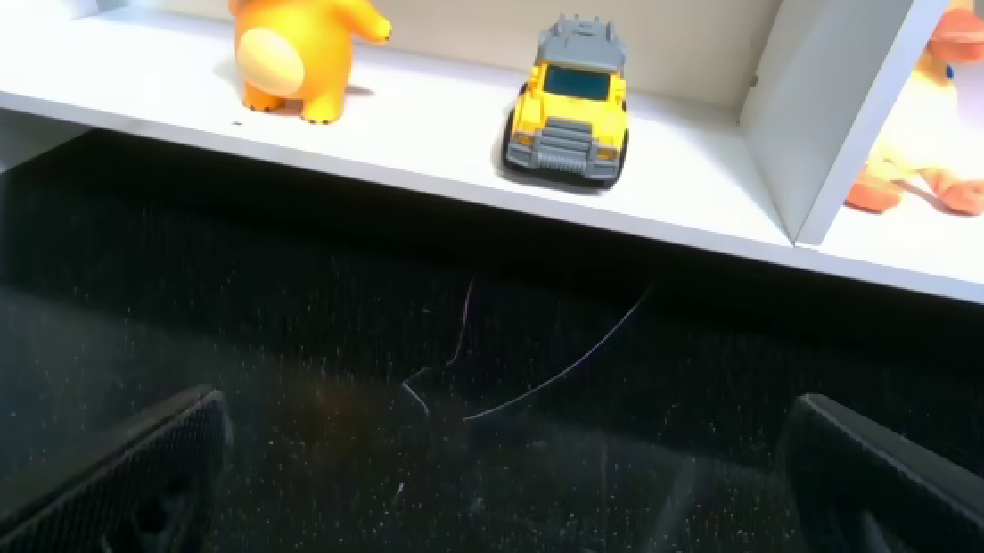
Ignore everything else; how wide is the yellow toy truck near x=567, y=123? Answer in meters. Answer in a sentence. The estimated width of the yellow toy truck near x=567, y=123 is 0.054 meters.
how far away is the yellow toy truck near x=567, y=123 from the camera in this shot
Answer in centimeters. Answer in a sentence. The yellow toy truck near x=567, y=123 sits 28.1 centimeters from the camera.
